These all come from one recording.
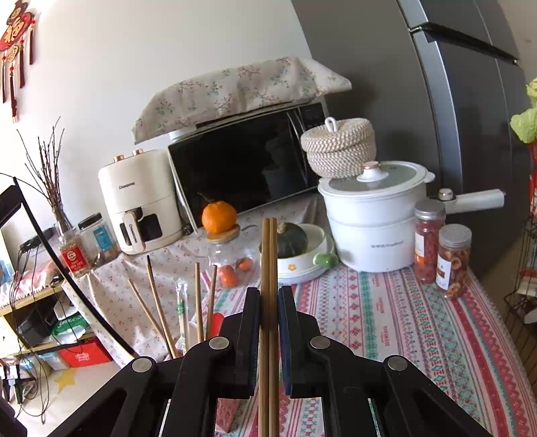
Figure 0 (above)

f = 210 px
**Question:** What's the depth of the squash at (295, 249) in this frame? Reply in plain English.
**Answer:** Estimated at 51.5cm.

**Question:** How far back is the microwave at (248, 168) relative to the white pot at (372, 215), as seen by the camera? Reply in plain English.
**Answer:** The microwave at (248, 168) is farther by 26.3cm.

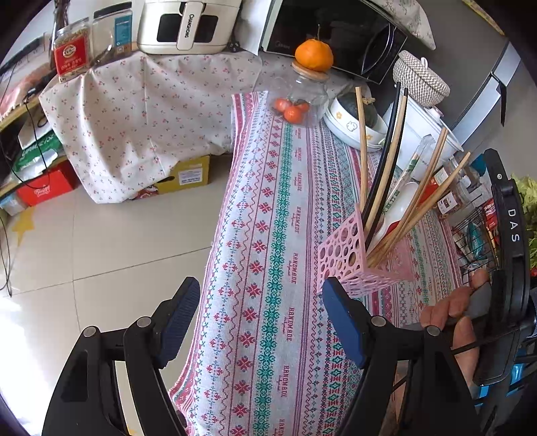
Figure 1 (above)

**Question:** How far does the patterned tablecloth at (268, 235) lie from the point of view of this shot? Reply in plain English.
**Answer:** Roughly 27.1cm from the viewpoint.

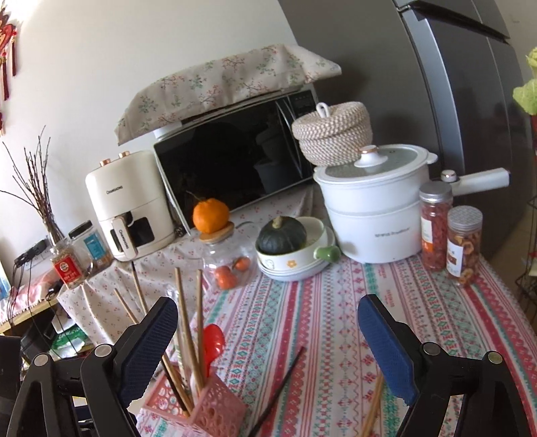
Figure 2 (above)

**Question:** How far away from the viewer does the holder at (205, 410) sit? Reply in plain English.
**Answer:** 20.0cm from the camera.

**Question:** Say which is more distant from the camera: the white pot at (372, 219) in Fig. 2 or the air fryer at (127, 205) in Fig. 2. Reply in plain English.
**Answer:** The more distant is the air fryer.

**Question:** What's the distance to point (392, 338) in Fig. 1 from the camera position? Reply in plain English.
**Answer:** I'd estimate 6.0cm.

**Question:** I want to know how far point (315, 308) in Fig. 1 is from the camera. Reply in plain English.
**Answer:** I'd estimate 23.8cm.

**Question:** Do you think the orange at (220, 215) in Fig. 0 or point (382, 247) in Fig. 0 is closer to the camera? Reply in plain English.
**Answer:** Point (382, 247) in Fig. 0 is closest.

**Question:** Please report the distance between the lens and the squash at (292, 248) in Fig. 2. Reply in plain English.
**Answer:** The depth is 48.2cm.

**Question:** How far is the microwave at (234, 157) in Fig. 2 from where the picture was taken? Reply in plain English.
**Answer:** Roughly 62.5cm from the viewpoint.

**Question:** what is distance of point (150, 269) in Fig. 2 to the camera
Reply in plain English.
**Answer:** Point (150, 269) in Fig. 2 sits about 66.6cm away.

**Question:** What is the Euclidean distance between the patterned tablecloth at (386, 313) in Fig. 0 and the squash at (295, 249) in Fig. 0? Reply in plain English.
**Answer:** About 22.7cm apart.

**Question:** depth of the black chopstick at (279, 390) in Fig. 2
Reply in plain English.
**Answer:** Estimated at 28.4cm.

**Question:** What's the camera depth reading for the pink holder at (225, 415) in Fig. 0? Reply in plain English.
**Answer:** Maybe 24.8cm.

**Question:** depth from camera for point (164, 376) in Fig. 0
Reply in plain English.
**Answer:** Roughly 6.4cm.

